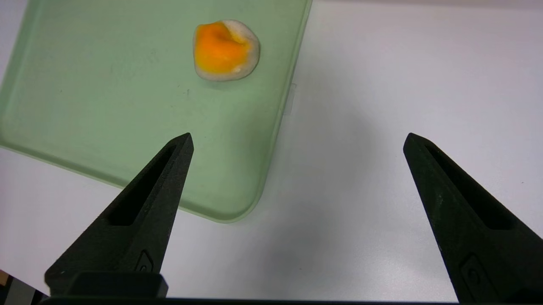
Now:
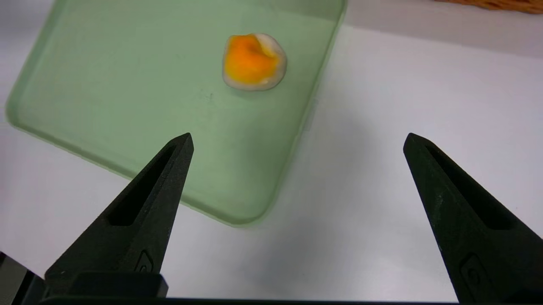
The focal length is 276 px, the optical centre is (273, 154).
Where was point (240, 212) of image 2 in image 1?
[228, 207]
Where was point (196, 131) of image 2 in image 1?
[180, 129]
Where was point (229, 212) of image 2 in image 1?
[217, 209]
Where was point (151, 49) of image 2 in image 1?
[124, 51]
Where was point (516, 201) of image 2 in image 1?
[515, 166]
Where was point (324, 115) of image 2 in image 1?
[303, 97]
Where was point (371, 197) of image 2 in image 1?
[360, 178]
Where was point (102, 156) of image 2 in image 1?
[88, 166]
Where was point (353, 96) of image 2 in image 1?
[332, 74]
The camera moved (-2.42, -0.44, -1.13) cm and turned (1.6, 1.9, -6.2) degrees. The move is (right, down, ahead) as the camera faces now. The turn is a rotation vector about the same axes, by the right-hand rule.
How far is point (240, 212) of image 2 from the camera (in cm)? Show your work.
Same point in image 1: (228, 207)
Lens distortion: small
With the camera's turn undone = (228, 207) rotated by (-1.6, -1.9, 6.2) degrees = (212, 210)
Shift in x = 212 − 240 = -28 px
Pixels from centre = 212 − 273 = -61 px
Depth = (focal length × move right − pixels from centre × move ahead) ÷ shift = (276 × (-2.42) − (-61) × (-1.13)) ÷ (-28) = (-667.92 − 68.93) ÷ (-28) = -736.85 ÷ (-28) = 26.3 cm
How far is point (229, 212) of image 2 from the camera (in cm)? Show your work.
Same point in image 1: (217, 209)
Lens distortion: small
With the camera's turn undone = (217, 209) rotated by (-1.6, -1.9, 6.2) degrees = (201, 211)
Shift in x = 201 − 229 = -28 px
Pixels from centre = 201 − 273 = -72 px
Depth = (focal length × move right − pixels from centre × move ahead) ÷ shift = (276 × (-2.42) − (-72) × (-1.13)) ÷ (-28) = (-667.92 − 81.36) ÷ (-28) = -749.28 ÷ (-28) = 26.8 cm
